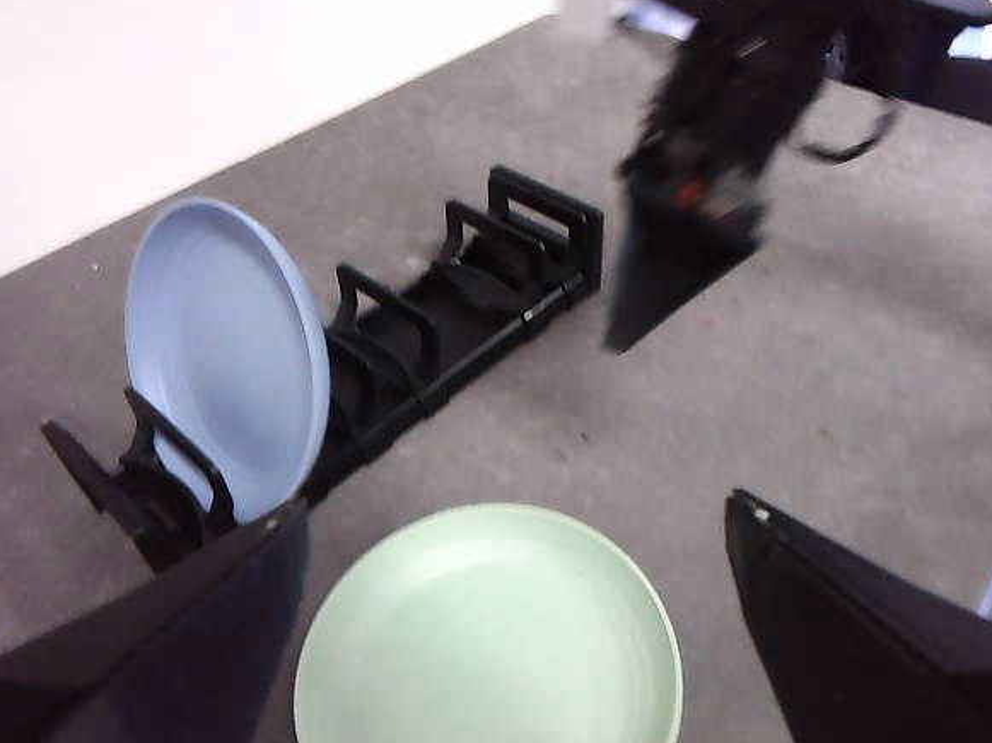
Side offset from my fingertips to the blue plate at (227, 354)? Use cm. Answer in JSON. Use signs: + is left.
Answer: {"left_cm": 18.6}
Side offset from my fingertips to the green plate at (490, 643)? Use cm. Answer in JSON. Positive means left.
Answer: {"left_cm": 1.6}
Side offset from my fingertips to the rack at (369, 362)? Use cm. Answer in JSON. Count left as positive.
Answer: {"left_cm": 9.7}
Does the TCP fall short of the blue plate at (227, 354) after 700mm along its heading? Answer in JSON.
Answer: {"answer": false}
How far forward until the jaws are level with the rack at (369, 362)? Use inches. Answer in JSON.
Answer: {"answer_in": 14.1}
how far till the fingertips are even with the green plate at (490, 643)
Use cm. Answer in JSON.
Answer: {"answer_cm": 23.9}
